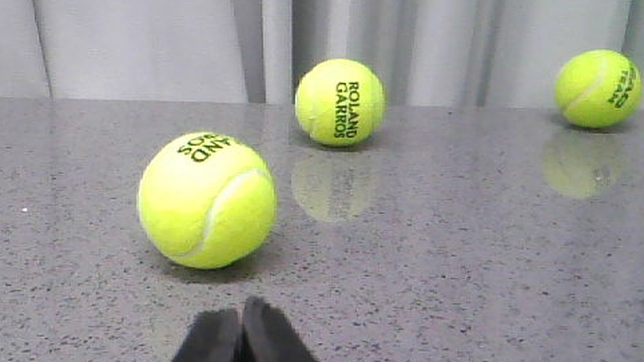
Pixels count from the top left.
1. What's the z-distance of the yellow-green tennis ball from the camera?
approx. 299 mm
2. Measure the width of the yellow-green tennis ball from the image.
approx. 68 mm
